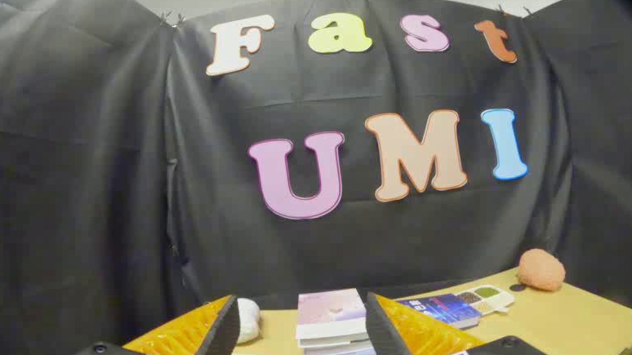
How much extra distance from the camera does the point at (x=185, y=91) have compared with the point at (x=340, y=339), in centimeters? 44.4
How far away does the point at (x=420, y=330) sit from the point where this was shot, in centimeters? 9.2
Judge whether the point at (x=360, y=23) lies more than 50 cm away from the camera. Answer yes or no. yes
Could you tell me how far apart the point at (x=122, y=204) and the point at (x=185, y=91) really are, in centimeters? 52.0
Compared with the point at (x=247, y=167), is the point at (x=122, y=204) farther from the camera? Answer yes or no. no
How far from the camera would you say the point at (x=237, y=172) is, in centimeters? 89.2
